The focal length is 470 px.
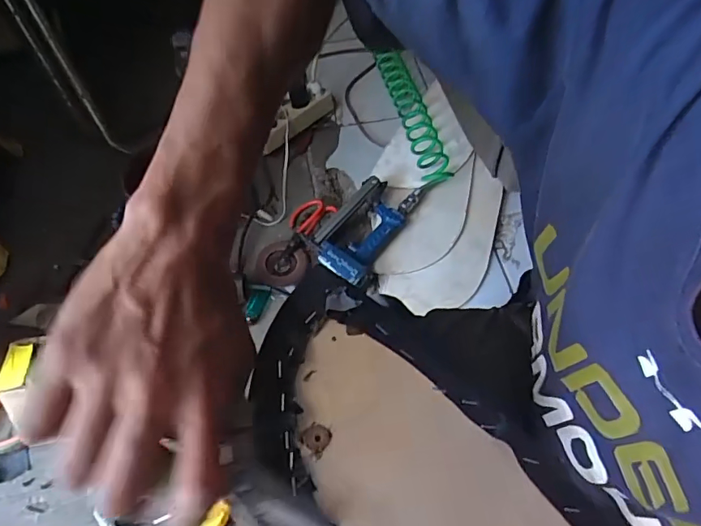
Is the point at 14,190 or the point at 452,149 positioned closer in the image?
the point at 452,149

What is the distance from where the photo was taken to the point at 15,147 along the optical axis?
927 millimetres

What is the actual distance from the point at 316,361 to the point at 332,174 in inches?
27.76

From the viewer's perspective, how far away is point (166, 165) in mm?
242

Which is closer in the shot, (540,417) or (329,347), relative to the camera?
(329,347)

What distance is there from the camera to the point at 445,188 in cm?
88.4

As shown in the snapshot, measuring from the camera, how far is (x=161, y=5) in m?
1.038

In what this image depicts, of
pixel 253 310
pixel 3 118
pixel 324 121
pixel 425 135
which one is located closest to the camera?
pixel 253 310

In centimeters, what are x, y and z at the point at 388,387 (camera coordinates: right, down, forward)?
(2.4, 7.9, 29.5)

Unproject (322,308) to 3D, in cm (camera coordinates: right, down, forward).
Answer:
(-1.8, 2.9, 30.1)

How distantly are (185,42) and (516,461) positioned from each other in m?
1.081

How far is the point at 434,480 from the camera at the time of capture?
28.2 cm

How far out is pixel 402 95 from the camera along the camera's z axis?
0.997 meters

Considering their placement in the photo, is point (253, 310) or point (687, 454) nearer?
point (687, 454)

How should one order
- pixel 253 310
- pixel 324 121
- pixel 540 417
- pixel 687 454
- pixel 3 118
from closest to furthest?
pixel 687 454
pixel 540 417
pixel 253 310
pixel 324 121
pixel 3 118

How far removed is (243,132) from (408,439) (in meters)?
0.207

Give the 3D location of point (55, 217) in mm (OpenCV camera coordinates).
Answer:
(-705, -108, 1118)

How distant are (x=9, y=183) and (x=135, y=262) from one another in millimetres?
1046

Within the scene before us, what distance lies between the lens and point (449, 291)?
0.796 metres

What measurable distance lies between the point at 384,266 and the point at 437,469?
1.802ft

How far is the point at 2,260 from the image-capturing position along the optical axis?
819mm

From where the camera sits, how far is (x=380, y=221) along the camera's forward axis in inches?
34.27

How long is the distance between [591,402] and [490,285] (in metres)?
0.499
